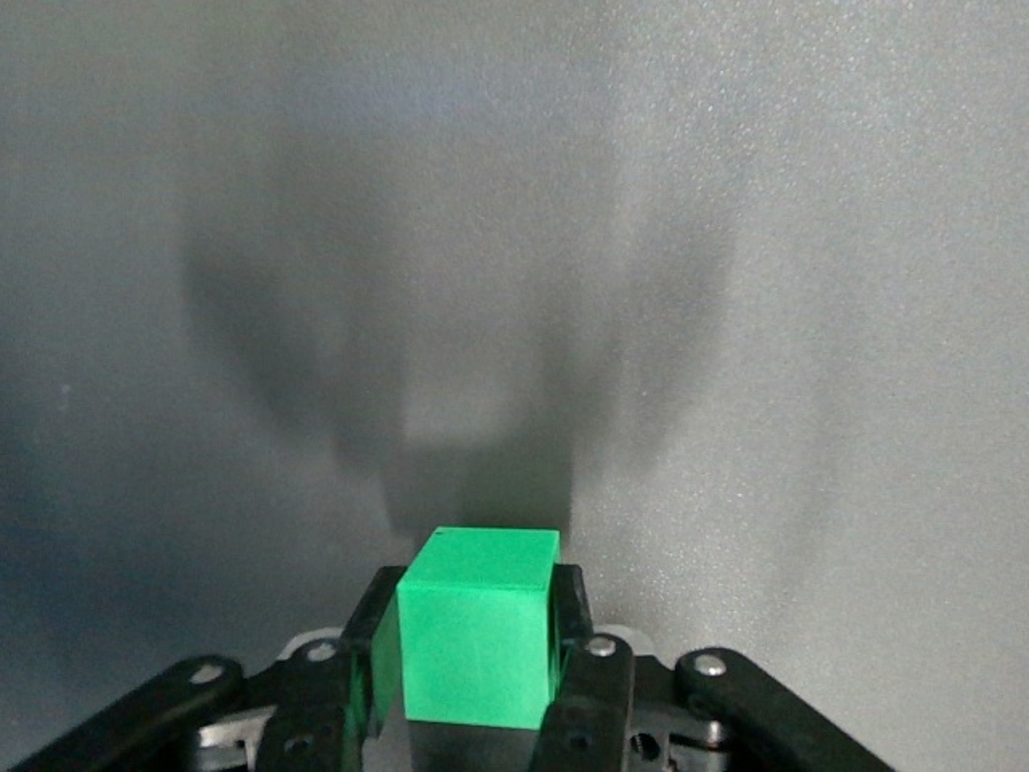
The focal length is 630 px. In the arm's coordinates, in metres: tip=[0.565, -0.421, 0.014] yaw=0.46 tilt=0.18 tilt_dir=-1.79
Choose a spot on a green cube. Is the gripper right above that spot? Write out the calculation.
Green cube: at (479, 629)
Spot straight below the gripper: (480, 628)
Gap right in the picture ~ 0.006 m
Gap up in the picture ~ 0.019 m
Picture right, in the arm's axes = (cos(yaw), sin(yaw)) = (cos(0.46), sin(0.46)) = (0.896, 0.444)
Picture up, in the arm's axes = (-sin(yaw), cos(yaw)) = (-0.444, 0.896)
Move = gap right * picture right + gap up * picture up = 0.006 * (0.896, 0.444) + 0.019 * (-0.444, 0.896) = (-0.003, 0.020) m
New position = tip + move = (0.565, -0.421) + (-0.003, 0.020) = (0.562, -0.401) m
Length of the move = sqrt((-0.003)**2 + 0.020**2) = 0.02022 m
Lined up (within 0.02 m)? 0.02022 >= 0.02, so no
